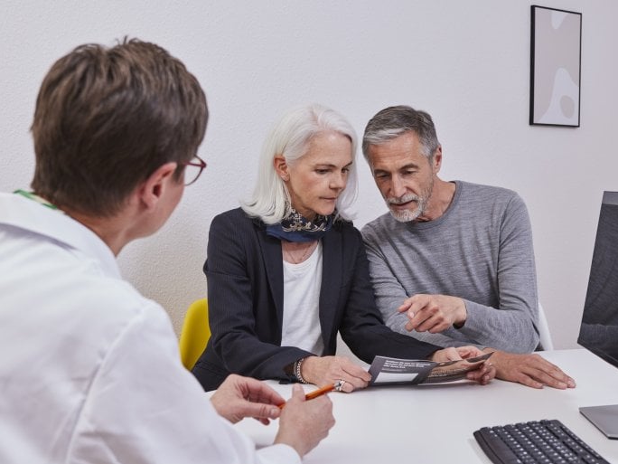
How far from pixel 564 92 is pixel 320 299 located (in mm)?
1926

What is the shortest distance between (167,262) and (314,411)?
1.33 meters

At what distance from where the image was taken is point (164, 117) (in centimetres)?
81

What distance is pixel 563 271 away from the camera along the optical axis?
3139 mm

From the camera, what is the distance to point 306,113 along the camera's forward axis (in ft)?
6.30

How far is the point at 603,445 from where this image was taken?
1102mm

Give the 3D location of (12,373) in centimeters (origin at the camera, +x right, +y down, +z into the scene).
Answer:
(-33, 16, 70)

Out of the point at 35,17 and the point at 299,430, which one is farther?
the point at 35,17

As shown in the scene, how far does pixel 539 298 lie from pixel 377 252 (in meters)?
1.39

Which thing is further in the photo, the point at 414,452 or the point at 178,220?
the point at 178,220

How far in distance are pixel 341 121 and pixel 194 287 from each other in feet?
2.84

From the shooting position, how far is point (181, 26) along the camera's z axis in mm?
2202

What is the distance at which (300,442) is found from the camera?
1.00m

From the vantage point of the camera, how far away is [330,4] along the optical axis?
247 centimetres

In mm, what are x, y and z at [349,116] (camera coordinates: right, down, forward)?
(167, -481, 2552)

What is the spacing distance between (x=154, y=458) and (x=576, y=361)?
1.34 meters

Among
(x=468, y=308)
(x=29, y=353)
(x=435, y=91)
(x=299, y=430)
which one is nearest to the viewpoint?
(x=29, y=353)

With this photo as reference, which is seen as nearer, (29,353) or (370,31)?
(29,353)

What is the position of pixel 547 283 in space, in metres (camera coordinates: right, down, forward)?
(1.21, 0.26, 3.11)

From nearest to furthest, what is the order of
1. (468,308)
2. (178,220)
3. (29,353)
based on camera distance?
(29,353) < (468,308) < (178,220)

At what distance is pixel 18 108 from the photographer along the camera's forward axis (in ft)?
6.49

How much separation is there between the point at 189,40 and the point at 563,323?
7.60 ft

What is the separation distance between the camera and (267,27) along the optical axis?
235 cm
